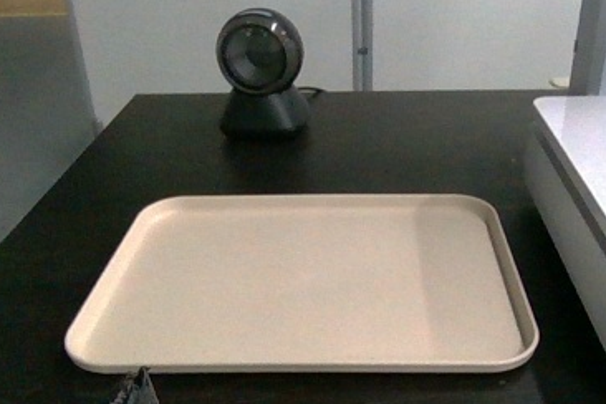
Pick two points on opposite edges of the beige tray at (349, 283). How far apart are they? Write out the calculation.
True size ≈ 30.4 cm
Edge pixels: (96, 283), (520, 283)
Size in pixels = 520 - 96 = 424 px
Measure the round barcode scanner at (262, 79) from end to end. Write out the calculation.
True size ≈ 13.5 cm
Edge pixels: (259, 8), (265, 137)
Size in pixels = √((265 - 259)² + (137 - 8)²) = 129 px
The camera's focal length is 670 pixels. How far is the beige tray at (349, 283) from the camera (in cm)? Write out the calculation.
Distance from the camera = focal length × true size / size in pixels = 670 × 30.4 / 424 = 48.0 cm
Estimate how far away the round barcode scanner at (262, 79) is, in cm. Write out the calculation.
Distance from the camera = focal length × true size / size in pixels = 670 × 13.5 / 129 = 70.1 cm
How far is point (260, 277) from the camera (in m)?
0.504
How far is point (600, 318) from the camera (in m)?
0.406
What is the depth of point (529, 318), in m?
0.436
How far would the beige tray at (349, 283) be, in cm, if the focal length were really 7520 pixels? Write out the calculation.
Distance from the camera = focal length × true size / size in pixels = 7520 × 30.4 / 424 = 539.2 cm
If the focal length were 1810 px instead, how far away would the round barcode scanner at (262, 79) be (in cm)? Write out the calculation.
Distance from the camera = focal length × true size / size in pixels = 1810 × 13.5 / 129 = 189.4 cm
